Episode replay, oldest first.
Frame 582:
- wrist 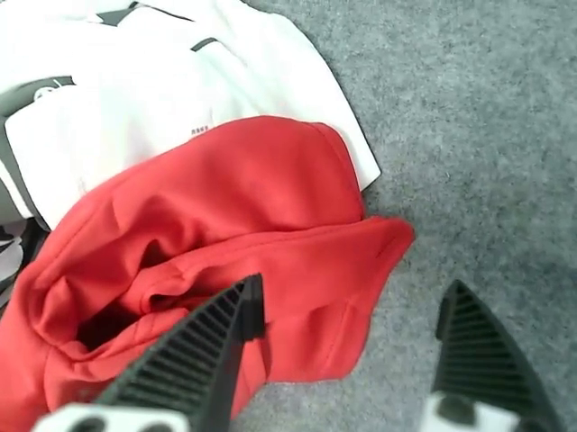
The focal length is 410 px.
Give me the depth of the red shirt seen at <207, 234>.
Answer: roughly 6.5 inches
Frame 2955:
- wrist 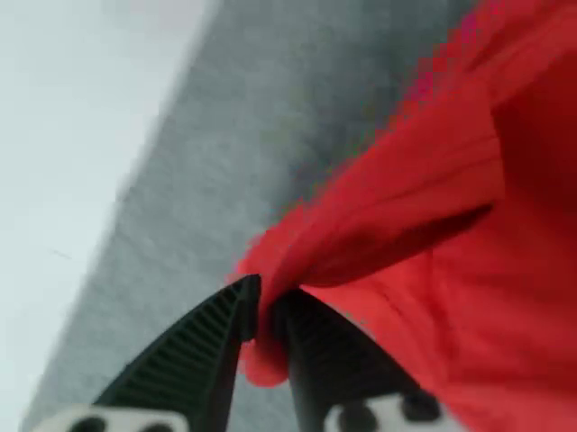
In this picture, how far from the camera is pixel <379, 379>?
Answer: roughly 3.4 inches
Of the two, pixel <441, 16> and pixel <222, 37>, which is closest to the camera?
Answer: pixel <441, 16>
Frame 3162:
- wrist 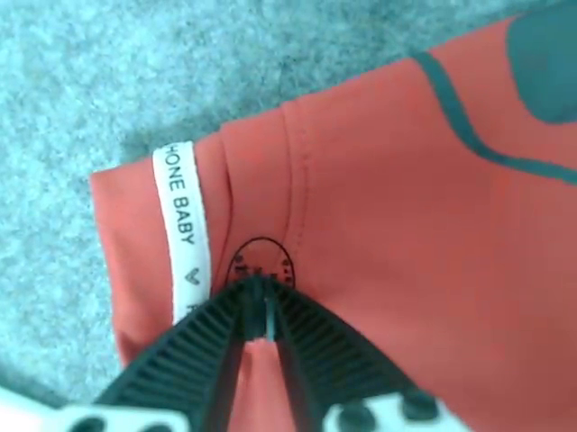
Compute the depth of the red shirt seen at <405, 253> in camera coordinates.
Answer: roughly 4.5 inches
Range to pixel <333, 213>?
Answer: roughly 4.5 inches
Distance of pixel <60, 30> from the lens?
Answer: roughly 4.5 inches
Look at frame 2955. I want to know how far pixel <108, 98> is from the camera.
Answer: roughly 11.3 inches
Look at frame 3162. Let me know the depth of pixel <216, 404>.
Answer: roughly 3.4 inches
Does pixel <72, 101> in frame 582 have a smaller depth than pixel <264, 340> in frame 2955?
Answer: nope
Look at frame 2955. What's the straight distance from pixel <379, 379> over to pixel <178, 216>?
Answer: roughly 10.1 inches
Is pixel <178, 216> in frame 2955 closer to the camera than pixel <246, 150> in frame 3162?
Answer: nope
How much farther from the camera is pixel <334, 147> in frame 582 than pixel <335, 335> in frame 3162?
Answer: 4.5 inches
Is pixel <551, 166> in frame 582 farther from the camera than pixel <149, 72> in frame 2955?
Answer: nope
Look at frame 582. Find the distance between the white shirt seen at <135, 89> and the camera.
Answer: roughly 6.7 inches
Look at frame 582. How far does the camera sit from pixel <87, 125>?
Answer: roughly 6.2 inches
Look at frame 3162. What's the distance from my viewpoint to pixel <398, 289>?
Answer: roughly 4.6 inches
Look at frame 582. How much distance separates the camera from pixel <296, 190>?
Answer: roughly 7.1 inches
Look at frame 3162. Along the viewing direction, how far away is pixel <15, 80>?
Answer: roughly 4.7 inches
